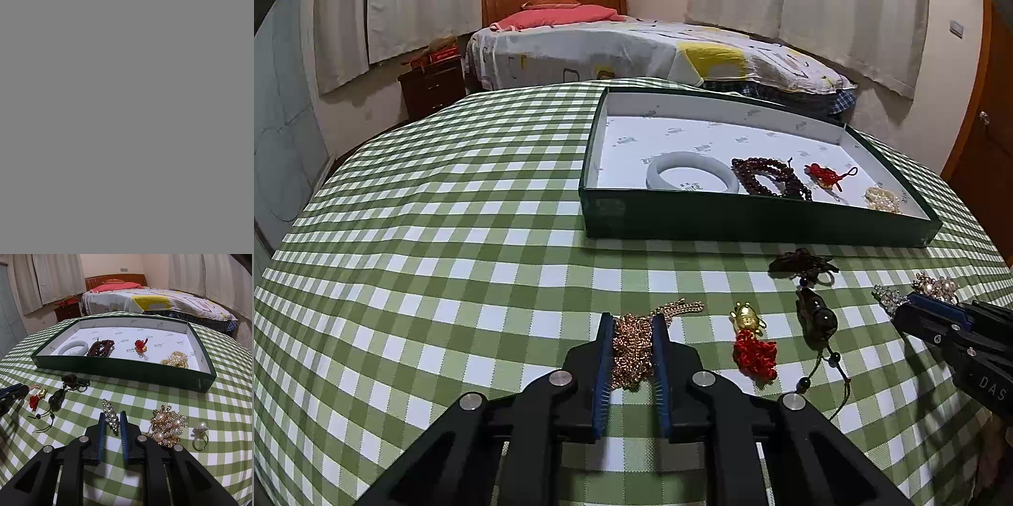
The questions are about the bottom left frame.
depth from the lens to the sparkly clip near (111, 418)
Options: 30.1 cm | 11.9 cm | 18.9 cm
11.9 cm
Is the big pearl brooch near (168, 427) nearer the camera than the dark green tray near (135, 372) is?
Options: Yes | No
Yes
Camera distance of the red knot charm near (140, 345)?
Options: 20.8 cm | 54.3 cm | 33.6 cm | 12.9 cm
20.8 cm
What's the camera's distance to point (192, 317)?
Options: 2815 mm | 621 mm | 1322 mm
621 mm
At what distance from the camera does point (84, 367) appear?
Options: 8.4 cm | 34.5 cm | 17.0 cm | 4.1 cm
17.0 cm
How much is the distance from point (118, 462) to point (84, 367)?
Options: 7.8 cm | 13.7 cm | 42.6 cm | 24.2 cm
13.7 cm
